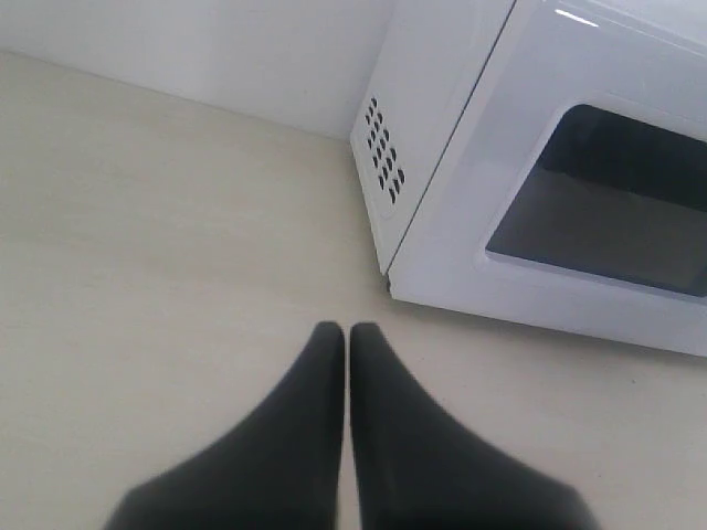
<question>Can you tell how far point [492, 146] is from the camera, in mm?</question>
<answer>~345 mm</answer>
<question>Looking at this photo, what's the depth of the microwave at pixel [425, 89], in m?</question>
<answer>~0.421 m</answer>
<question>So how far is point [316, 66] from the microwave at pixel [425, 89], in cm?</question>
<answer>~21.3 cm</answer>
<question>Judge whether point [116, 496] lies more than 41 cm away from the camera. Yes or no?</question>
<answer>no</answer>
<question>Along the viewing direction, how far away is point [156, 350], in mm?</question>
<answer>~329 mm</answer>
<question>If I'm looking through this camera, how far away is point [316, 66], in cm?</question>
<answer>~59.6 cm</answer>
